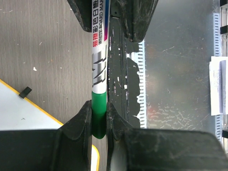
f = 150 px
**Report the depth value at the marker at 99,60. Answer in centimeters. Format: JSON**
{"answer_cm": 9.7}

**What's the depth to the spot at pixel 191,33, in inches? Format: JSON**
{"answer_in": 23.4}

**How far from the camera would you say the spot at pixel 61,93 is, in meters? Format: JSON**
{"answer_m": 0.389}

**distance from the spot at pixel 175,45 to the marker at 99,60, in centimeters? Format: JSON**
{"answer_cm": 52.6}

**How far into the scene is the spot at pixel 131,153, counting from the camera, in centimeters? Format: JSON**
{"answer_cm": 3.7}

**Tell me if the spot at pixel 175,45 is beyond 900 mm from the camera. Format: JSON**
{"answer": false}

